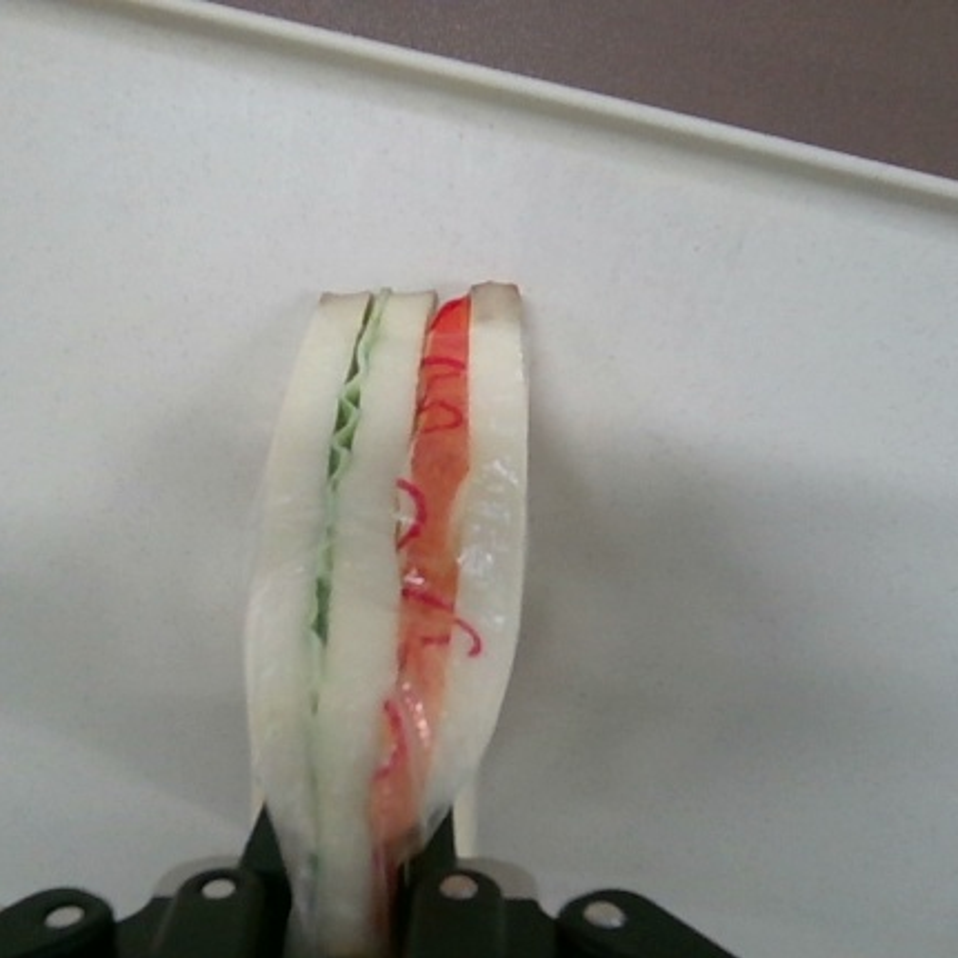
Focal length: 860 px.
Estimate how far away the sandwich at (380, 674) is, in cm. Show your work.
True size ≈ 4.6 cm
Edges: (245, 666), (506, 682)
Apparent size = √((506 - 245)² + (682 - 666)²) = 261 px
Depth = focal length · true size / apparent size = 860 · 4.6 / 261 = 15.2 cm
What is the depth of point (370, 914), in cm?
13.3
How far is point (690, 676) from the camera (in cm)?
22.5
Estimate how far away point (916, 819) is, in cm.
23.4
